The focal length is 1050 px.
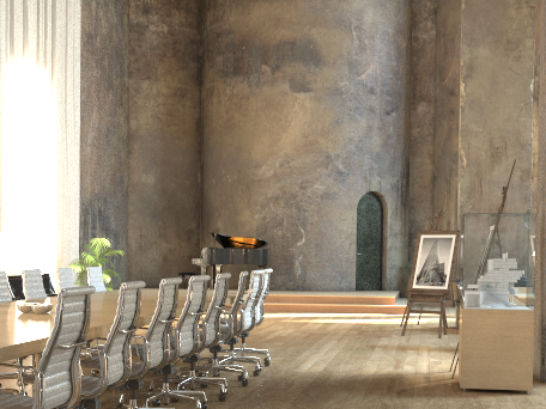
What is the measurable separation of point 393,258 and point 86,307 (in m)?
20.0

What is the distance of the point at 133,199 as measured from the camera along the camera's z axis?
81.3ft

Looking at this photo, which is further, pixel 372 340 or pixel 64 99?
pixel 64 99

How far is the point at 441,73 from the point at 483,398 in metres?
17.2

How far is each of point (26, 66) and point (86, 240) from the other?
4865 millimetres

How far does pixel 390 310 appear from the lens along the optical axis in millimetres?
21032

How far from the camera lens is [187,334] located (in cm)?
770

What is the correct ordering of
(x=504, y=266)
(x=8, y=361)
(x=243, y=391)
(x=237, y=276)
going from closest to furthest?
(x=243, y=391) < (x=8, y=361) < (x=237, y=276) < (x=504, y=266)

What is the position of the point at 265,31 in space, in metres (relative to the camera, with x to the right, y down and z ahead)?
(-0.20, -3.88, 24.29)

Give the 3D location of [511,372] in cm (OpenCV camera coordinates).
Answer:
(204, 145, 912)

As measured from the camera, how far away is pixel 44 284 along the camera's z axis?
54.5 ft

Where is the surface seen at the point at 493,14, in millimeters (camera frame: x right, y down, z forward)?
(3419, -2929, 17089)

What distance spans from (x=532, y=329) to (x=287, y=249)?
14893 mm

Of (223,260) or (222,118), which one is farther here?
(222,118)

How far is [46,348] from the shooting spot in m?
4.68

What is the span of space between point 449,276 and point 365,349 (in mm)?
2651

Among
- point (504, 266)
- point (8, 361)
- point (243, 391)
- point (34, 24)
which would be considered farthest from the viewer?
point (504, 266)

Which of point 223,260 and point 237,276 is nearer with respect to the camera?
point 223,260

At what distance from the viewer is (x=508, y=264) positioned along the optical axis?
27222mm

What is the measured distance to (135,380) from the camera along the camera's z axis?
6732 millimetres

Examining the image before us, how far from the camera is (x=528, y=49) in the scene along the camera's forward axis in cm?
1698

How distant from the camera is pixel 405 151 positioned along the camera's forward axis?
82.8ft

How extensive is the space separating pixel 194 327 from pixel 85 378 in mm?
1874
